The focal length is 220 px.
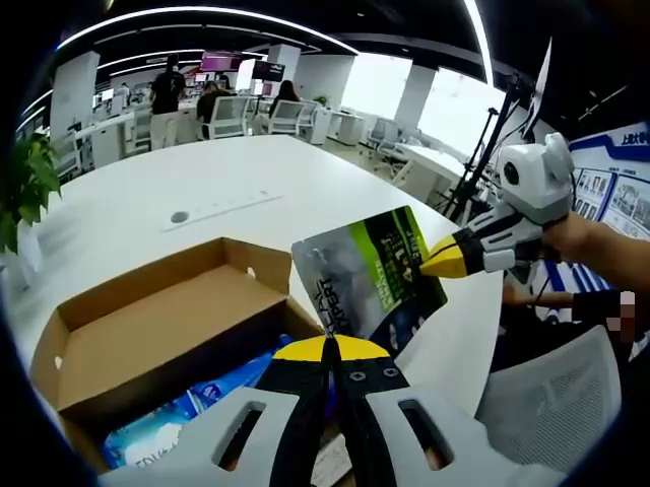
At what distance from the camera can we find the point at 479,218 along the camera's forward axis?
0.643ft

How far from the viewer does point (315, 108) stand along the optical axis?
11.074 feet

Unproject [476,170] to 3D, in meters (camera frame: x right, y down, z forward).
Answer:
(0.649, -0.317, 0.766)

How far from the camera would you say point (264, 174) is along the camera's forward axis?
1.919 feet

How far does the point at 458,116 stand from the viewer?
3.431 metres

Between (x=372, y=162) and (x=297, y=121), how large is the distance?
1673 millimetres

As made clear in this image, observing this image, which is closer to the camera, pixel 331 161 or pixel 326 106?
pixel 331 161

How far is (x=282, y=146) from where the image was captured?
2.787 ft

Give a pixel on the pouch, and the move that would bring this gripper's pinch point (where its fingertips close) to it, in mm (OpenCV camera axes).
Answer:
(371, 273), offset (32, -26, 36)

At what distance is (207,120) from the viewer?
1882mm

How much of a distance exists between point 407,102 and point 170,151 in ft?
16.419

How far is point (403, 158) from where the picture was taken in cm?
335.9

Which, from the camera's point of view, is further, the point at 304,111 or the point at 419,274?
the point at 304,111

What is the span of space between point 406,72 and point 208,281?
5.643 m

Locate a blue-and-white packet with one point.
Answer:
[173, 431]

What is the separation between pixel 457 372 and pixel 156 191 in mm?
726

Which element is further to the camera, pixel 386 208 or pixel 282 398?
pixel 386 208

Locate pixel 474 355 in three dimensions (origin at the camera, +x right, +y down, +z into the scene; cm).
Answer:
(23.7, 18.9, 26.1)

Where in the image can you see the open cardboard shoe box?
(152, 325)

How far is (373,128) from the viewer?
4.000 metres
